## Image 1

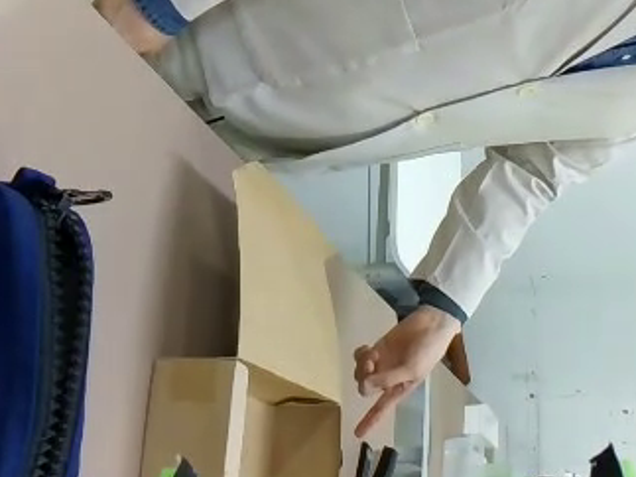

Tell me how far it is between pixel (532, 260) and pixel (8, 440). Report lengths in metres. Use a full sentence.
The Euclidean distance from pixel (532, 260) to pixel (8, 440) measures 3.18 m.
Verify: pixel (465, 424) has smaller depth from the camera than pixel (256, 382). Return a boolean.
False
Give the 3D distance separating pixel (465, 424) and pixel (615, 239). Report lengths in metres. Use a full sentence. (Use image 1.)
The distance from pixel (465, 424) to pixel (615, 239) is 1.26 m.
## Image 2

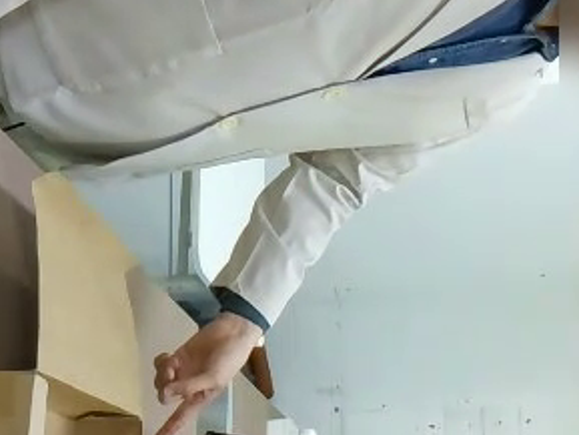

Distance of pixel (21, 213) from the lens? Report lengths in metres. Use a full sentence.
By my estimate, pixel (21, 213) is 0.71 m from the camera.
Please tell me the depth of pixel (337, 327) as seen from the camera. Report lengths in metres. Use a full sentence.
Seen from the camera, pixel (337, 327) lies at a depth of 3.53 m.
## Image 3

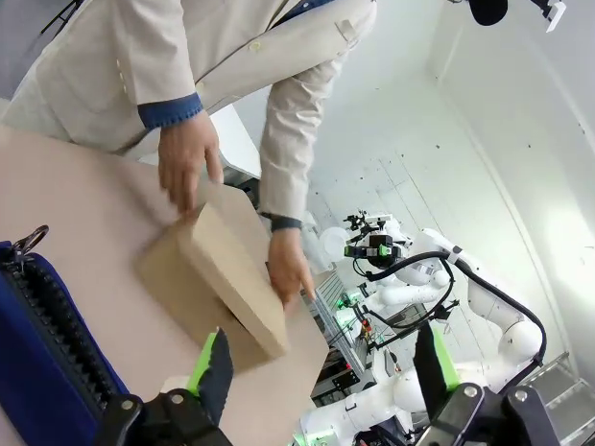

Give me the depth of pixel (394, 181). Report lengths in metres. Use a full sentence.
From where the picture was taken, pixel (394, 181) is about 3.20 m away.
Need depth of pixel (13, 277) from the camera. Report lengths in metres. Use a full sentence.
The photo places pixel (13, 277) at a depth of 0.19 m.
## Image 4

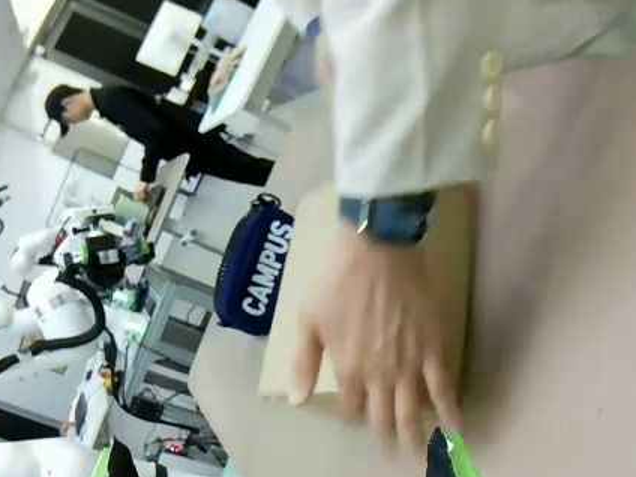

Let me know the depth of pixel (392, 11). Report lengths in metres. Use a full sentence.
The depth of pixel (392, 11) is 0.33 m.
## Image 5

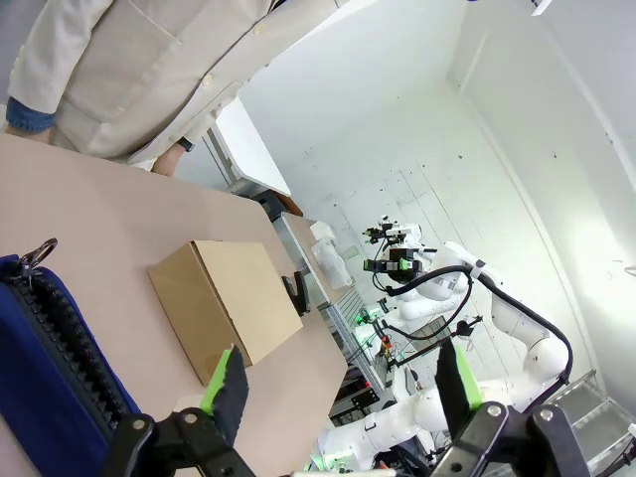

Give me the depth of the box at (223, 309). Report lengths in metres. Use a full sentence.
Seen from the camera, the box at (223, 309) lies at a depth of 0.44 m.
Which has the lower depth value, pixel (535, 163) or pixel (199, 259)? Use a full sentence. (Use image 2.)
Out of pixel (535, 163) and pixel (199, 259), closest to the camera is pixel (199, 259).
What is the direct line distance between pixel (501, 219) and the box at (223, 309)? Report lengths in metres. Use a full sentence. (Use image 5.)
The estimated distance from the box at (223, 309) to pixel (501, 219) is 3.21 m.
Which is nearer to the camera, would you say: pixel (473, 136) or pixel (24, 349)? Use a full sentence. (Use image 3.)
Measured from the camera, the closer of pixel (473, 136) and pixel (24, 349) is pixel (24, 349).
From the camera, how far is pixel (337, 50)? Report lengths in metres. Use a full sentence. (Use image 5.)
Seen from the camera, pixel (337, 50) lies at a depth of 2.03 m.
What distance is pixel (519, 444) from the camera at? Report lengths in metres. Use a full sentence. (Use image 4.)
Relative to the camera, pixel (519, 444) sits at a depth of 0.38 m.
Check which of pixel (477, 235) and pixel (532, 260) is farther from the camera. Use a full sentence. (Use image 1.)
From the camera's viewpoint, the farther of pixel (477, 235) and pixel (532, 260) is pixel (532, 260).
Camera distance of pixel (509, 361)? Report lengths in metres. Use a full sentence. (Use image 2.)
Pixel (509, 361) has a depth from the camera of 3.32 m.
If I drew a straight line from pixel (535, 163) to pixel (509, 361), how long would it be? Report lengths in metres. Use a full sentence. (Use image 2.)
The segment joining pixel (535, 163) and pixel (509, 361) has a length of 1.16 m.
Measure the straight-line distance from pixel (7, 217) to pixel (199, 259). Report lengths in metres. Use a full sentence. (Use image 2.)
The direct distance between pixel (7, 217) and pixel (199, 259) works out to 0.67 m.
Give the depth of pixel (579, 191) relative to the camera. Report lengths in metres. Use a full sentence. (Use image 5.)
From where the picture was taken, pixel (579, 191) is about 2.12 m away.
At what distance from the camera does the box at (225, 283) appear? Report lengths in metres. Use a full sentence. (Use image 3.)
The camera is separated from the box at (225, 283) by 0.47 m.
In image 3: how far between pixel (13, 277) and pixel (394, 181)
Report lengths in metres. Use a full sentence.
Going straight from pixel (13, 277) to pixel (394, 181) covers 3.24 m.
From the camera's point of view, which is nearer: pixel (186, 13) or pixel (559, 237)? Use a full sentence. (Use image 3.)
Of pixel (186, 13) and pixel (559, 237), the camera is closer to pixel (186, 13).
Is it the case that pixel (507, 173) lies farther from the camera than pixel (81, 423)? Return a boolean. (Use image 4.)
False
